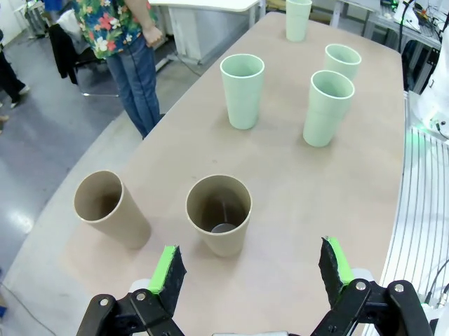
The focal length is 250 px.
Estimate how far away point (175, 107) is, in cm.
64.8
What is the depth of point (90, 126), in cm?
190.8
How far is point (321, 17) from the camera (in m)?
2.942
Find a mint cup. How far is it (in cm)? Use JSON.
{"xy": [242, 69], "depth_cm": 51.6}
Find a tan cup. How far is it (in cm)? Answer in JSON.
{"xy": [105, 204], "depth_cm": 39.5}
